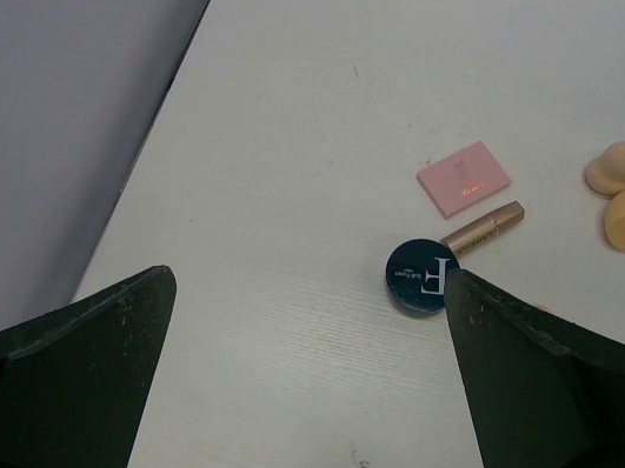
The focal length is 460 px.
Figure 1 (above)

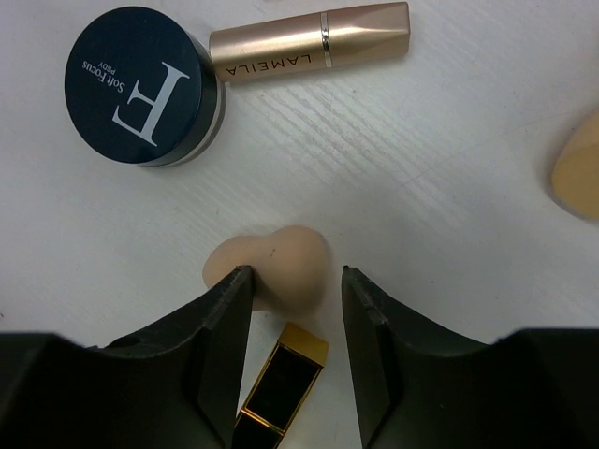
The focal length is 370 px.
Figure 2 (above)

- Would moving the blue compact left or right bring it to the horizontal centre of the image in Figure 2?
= right
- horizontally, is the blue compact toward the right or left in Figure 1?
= right
